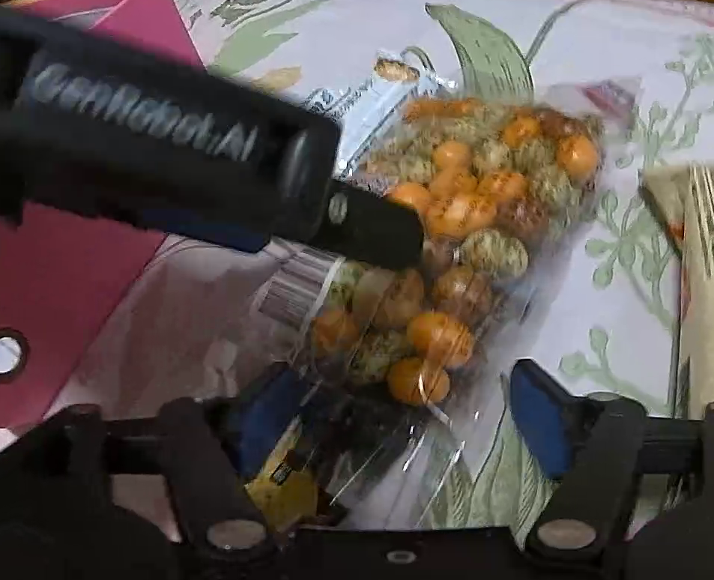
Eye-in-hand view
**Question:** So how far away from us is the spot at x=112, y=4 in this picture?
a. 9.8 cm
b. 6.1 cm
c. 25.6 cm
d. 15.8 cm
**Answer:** c

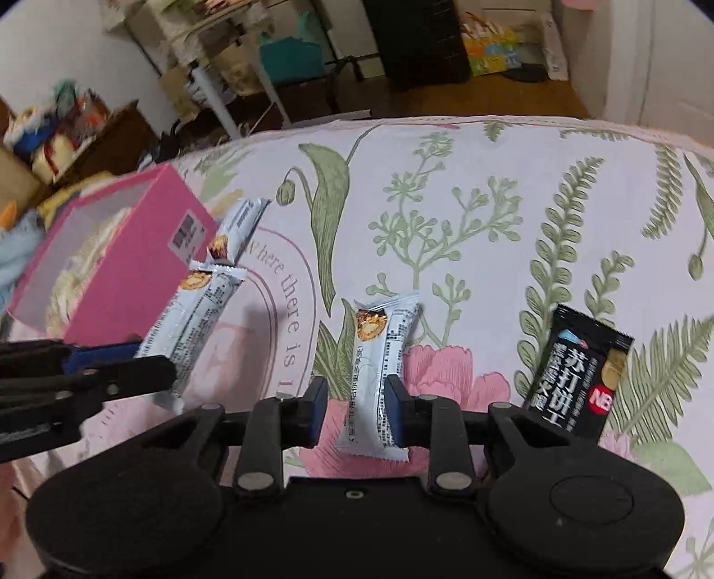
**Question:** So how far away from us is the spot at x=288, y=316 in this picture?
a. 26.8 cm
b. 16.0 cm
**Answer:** a

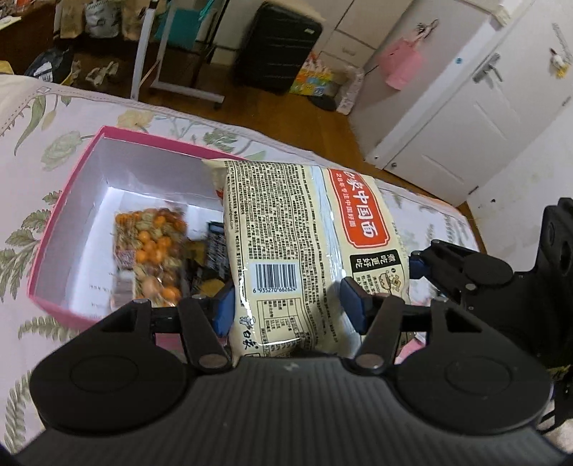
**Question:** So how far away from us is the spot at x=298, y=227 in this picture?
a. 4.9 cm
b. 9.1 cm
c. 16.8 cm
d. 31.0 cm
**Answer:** c

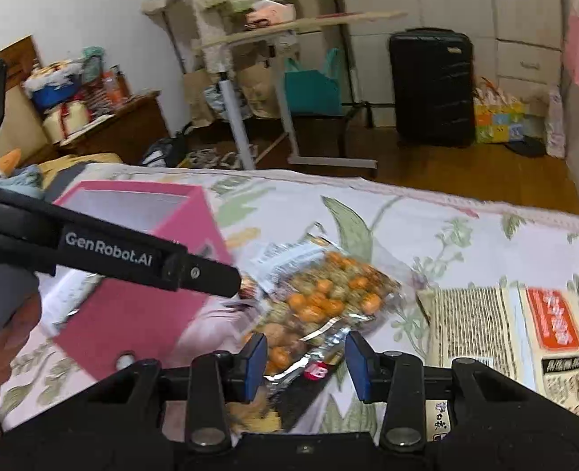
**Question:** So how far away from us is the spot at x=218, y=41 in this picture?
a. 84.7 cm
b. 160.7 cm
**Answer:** a

